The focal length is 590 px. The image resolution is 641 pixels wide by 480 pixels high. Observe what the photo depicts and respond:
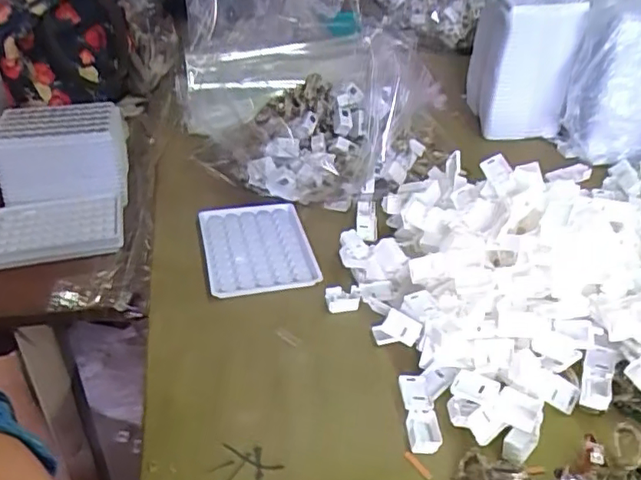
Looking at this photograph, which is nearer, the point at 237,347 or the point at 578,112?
the point at 237,347

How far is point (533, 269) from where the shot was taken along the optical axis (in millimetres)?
426

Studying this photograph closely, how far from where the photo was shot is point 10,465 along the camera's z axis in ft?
0.979

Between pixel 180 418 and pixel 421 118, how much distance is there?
15.97 inches

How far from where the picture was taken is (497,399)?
0.373m

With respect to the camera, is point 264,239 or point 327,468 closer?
point 327,468

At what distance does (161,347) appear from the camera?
17.10 inches

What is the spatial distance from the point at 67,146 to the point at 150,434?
37.2cm

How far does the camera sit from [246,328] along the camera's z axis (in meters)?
0.457

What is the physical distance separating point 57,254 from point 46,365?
0.152 metres

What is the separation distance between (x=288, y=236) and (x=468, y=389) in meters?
0.235

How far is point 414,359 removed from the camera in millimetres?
428

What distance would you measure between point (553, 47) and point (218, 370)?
1.632ft

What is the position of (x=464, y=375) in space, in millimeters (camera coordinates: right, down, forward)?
(95, 89, 389)

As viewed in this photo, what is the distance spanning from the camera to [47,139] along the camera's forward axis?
631 millimetres

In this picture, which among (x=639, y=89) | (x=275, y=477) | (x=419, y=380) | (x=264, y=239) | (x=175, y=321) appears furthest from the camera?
(x=639, y=89)

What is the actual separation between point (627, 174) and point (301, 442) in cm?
47.6

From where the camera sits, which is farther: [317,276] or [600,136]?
[600,136]

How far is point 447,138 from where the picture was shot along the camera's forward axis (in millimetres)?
668

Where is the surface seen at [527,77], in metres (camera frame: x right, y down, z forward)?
(0.231, -0.181, 0.668)

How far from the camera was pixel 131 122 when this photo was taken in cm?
80.8

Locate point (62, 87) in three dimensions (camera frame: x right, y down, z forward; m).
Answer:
(-0.324, -0.192, 0.746)

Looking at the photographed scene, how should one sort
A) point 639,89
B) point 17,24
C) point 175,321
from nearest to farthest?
point 175,321 → point 639,89 → point 17,24
